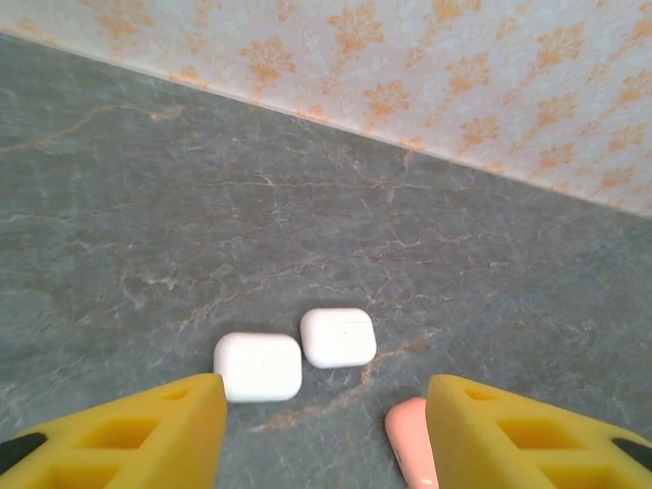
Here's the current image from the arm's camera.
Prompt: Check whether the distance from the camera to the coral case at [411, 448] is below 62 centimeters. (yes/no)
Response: yes

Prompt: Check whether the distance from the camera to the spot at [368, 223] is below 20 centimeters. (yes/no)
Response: no

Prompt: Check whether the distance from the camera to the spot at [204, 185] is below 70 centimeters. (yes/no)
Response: yes

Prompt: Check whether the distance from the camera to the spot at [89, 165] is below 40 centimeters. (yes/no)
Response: yes

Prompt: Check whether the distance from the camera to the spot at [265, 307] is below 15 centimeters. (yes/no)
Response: no

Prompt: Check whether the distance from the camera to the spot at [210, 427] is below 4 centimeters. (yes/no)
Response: no

